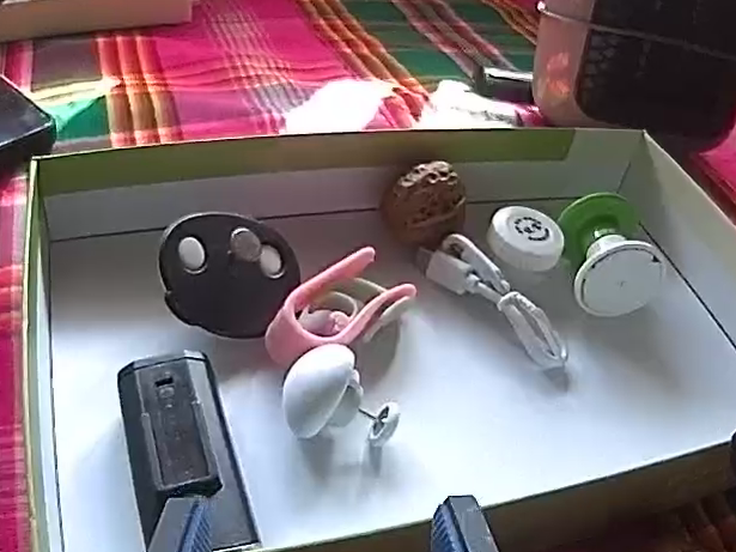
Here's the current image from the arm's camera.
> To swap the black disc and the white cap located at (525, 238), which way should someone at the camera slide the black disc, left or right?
right
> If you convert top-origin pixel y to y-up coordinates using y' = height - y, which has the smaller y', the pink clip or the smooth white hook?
the smooth white hook
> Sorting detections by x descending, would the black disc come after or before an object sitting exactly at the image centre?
after
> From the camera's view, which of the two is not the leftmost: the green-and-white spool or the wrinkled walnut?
the green-and-white spool
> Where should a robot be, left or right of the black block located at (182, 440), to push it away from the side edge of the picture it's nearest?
left
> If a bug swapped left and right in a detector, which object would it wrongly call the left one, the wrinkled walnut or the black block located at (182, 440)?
the wrinkled walnut
